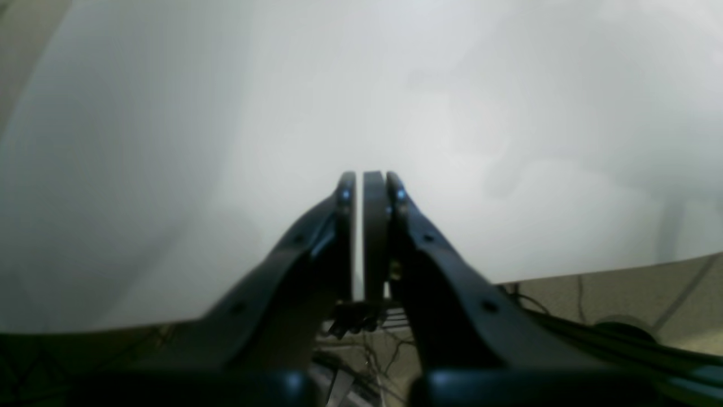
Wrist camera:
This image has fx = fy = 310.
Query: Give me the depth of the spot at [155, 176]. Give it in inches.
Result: 8.5in
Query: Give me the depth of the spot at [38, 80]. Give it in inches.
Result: 10.2in
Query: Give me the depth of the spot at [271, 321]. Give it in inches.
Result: 2.4in
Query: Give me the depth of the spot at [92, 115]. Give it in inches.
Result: 9.4in
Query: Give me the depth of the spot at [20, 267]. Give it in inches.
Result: 8.6in
